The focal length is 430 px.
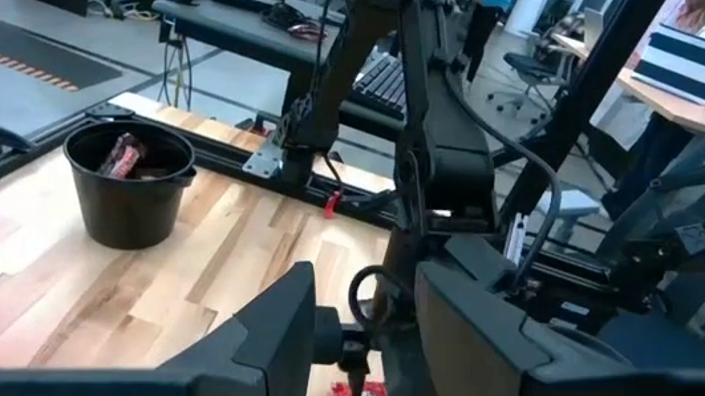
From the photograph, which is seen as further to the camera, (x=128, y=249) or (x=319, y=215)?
(x=319, y=215)

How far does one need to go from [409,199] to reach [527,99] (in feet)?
17.816

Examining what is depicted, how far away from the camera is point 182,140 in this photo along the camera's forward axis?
560 millimetres

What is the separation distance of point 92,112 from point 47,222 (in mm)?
290

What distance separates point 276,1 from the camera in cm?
121.0

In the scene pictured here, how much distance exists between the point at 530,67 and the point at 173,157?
5239mm

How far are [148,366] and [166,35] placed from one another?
0.912 metres

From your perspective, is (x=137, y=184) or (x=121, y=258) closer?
(x=137, y=184)

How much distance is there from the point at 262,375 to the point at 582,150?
4.752 metres

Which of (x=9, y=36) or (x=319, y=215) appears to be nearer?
(x=319, y=215)

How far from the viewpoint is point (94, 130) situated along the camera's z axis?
53.2 centimetres

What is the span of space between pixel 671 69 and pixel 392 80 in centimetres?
176.7

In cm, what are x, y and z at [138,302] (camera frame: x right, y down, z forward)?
(-24.1, 11.7, 46.8)

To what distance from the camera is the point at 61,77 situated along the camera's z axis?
2.706 metres

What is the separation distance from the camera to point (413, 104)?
370mm

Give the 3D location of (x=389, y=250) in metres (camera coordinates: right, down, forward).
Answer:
(0.032, 0.046, 0.377)

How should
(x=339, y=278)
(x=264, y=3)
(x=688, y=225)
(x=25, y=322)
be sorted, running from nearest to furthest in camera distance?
(x=25, y=322) < (x=339, y=278) < (x=688, y=225) < (x=264, y=3)

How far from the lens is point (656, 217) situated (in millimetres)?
1408

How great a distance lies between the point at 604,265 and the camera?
806 millimetres

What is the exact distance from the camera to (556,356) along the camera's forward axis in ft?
0.204

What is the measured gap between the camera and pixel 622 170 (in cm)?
356.1

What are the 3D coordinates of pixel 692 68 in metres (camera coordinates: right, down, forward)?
(1.609, -0.614, 2.126)

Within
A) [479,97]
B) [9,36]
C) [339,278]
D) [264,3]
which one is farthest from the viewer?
[479,97]
